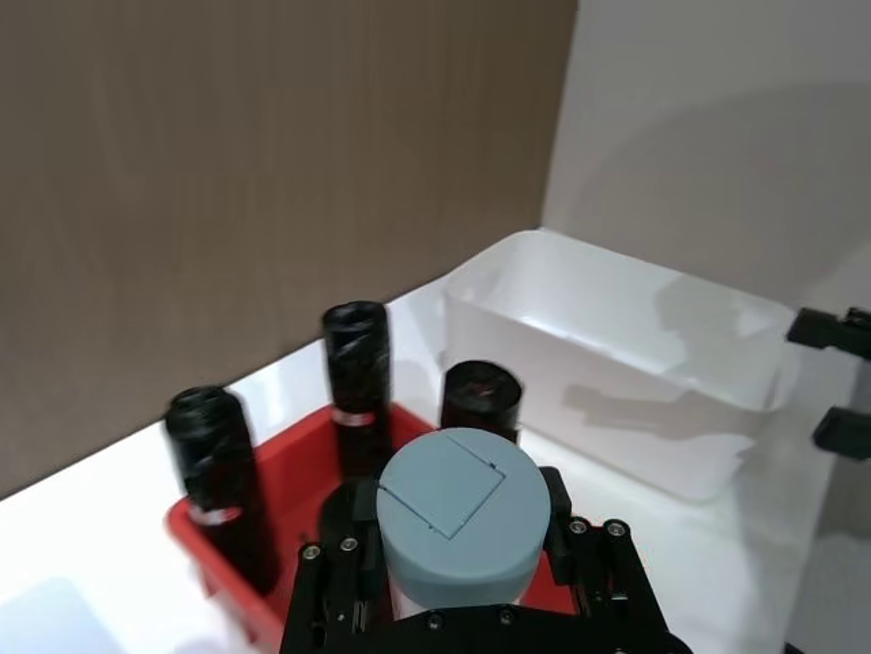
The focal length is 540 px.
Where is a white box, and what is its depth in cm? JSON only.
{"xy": [690, 405], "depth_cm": 39.0}
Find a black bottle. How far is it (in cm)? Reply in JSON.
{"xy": [210, 439], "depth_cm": 28.2}
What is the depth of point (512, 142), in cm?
76.6
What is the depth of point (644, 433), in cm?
42.8
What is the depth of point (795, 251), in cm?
69.4
